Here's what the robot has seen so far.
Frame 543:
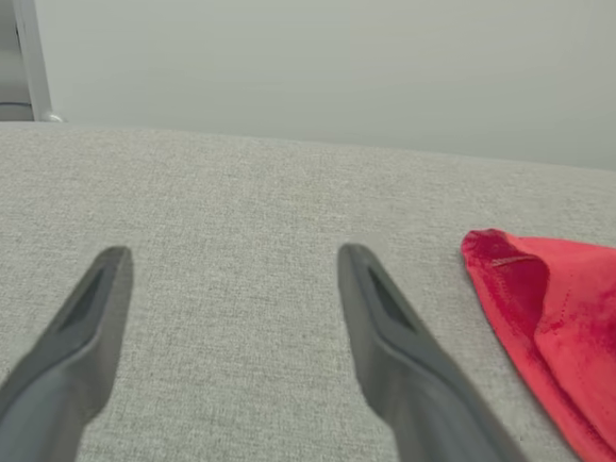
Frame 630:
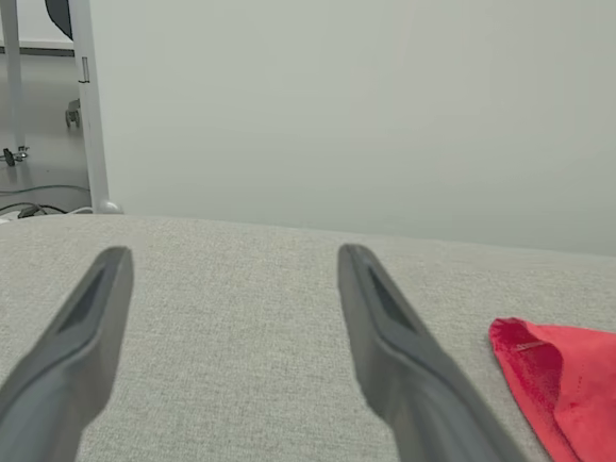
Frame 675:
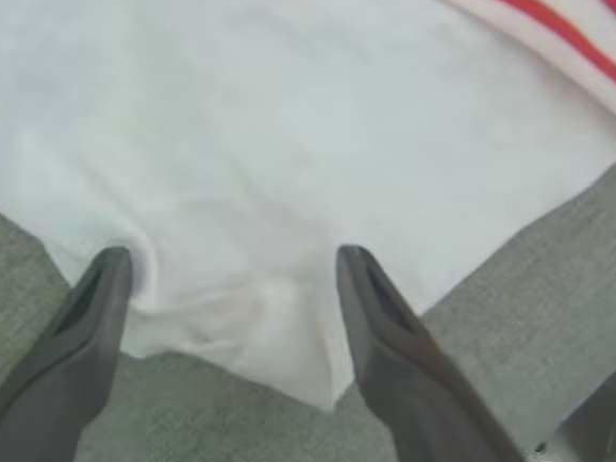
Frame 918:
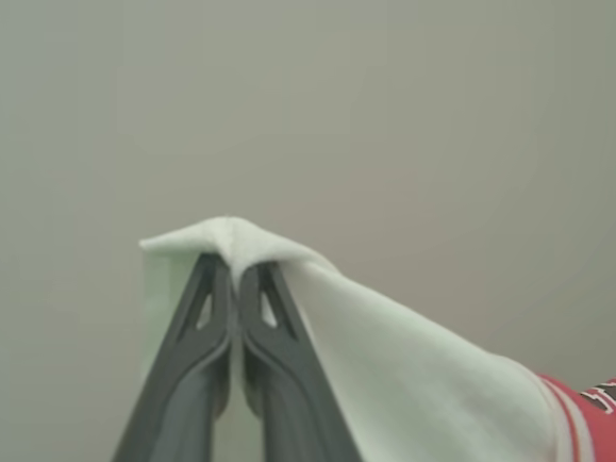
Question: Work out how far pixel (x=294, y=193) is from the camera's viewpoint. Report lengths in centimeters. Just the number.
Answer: 35.3

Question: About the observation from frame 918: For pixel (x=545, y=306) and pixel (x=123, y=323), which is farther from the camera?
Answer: pixel (x=545, y=306)

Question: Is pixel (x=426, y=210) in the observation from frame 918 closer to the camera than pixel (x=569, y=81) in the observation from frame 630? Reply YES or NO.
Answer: YES.

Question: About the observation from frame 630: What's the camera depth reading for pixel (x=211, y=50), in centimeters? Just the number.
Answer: 63.1

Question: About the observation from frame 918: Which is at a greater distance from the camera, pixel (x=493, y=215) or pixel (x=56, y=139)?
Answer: pixel (x=493, y=215)

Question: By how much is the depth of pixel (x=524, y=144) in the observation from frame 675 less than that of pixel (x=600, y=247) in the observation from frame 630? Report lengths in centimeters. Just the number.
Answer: 58.3

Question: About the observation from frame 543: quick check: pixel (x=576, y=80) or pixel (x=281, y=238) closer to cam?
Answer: pixel (x=281, y=238)

